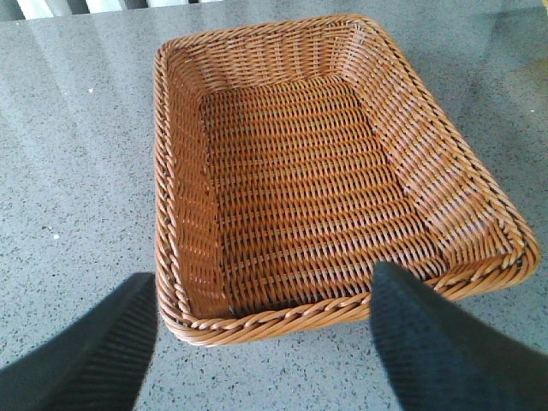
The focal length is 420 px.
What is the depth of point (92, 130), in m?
0.458
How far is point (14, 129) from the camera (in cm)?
46.3
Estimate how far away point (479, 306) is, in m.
0.314
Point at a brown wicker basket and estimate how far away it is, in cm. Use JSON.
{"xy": [311, 162], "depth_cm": 39.8}
